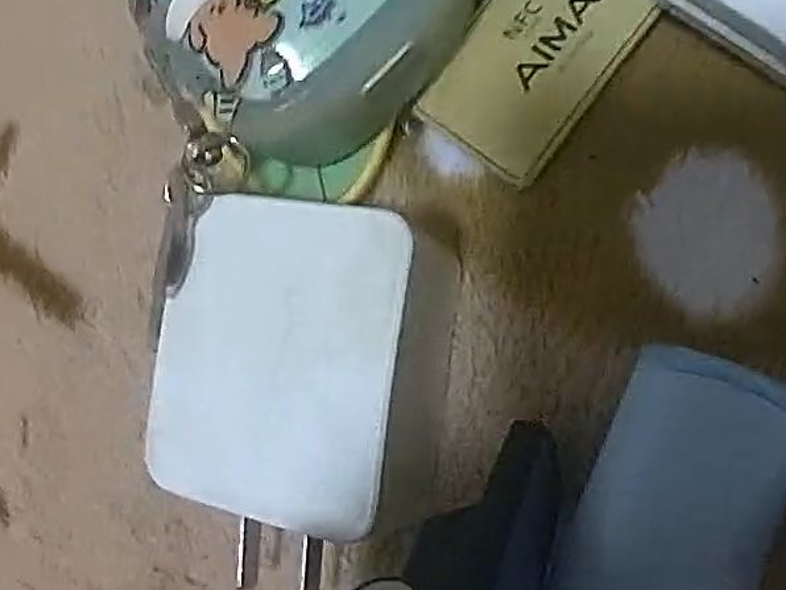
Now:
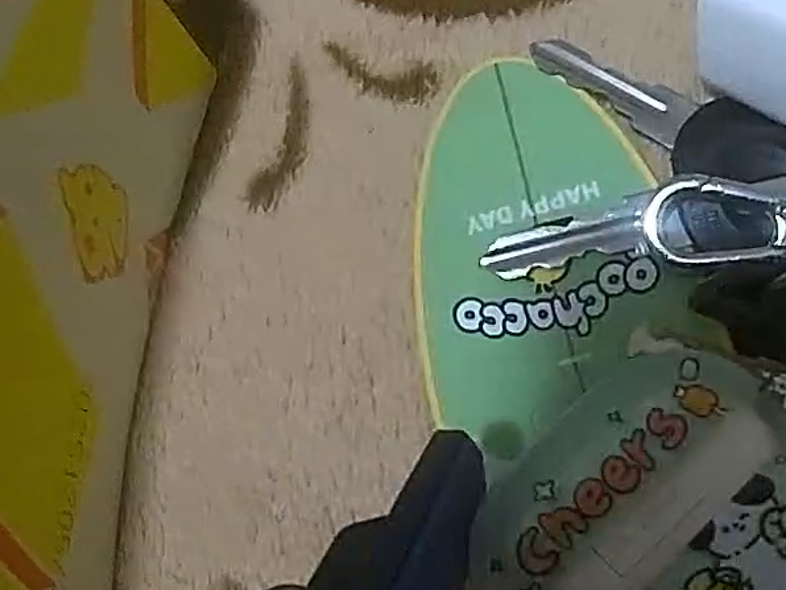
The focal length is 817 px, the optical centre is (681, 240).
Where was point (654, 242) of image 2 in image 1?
out of view
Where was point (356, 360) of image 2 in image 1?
out of view
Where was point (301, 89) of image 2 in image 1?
out of view
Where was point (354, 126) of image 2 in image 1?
out of view
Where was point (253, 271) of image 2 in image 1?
out of view
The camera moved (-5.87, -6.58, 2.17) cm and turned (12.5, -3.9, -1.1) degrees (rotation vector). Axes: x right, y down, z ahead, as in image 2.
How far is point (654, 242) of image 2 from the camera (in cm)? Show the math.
In image 1: out of view, so can't triangulate
Estimated depth ≈ 15.0 cm
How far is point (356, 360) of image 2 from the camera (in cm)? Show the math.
In image 1: out of view, so can't triangulate
Estimated depth ≈ 15.3 cm
